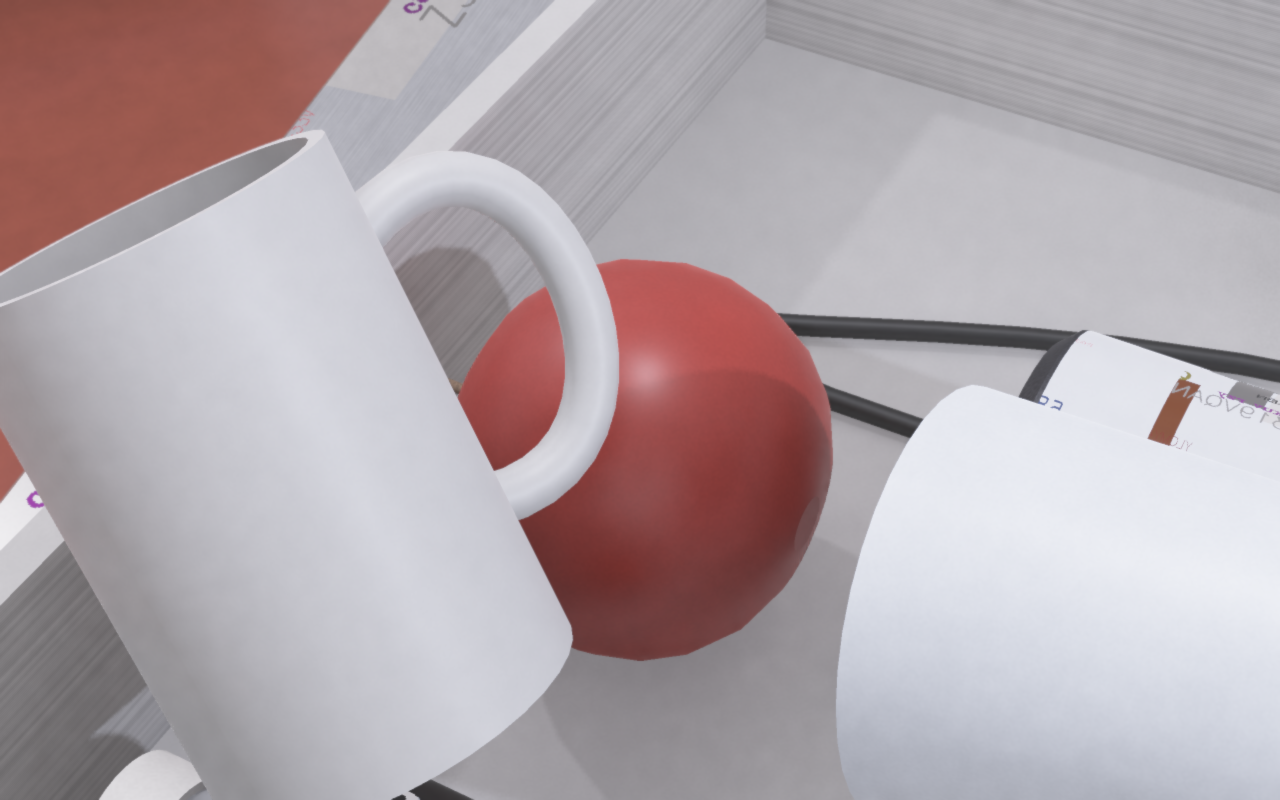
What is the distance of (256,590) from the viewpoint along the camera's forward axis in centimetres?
32.2

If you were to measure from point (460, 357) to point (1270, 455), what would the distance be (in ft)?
0.656

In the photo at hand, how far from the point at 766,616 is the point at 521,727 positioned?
61 millimetres

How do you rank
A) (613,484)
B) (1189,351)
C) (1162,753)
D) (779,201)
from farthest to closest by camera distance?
1. (779,201)
2. (1189,351)
3. (613,484)
4. (1162,753)

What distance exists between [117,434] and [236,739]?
0.055 metres

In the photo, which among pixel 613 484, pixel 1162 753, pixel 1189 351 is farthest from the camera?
pixel 1189 351

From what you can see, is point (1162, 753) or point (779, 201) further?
point (779, 201)

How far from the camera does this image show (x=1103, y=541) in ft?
1.053

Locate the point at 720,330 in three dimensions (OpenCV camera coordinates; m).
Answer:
(0.016, -0.014, 0.406)

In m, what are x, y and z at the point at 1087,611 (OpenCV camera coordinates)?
(0.069, 0.033, 0.317)

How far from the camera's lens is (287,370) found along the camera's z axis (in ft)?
1.042

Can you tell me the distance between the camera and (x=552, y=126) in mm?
506

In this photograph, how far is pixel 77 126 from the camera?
6.719 feet

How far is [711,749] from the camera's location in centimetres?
43.3

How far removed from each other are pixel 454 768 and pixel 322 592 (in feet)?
0.384

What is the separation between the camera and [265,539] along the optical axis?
0.320m

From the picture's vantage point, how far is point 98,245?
0.368 metres

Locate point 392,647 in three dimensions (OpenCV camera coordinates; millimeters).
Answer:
(-39, 39, 328)

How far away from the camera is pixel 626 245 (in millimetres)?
549

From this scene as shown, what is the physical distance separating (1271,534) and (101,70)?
1.945 meters

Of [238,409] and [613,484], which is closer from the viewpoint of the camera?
[238,409]

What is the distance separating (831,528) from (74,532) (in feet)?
0.653

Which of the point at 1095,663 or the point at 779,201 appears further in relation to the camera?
the point at 779,201
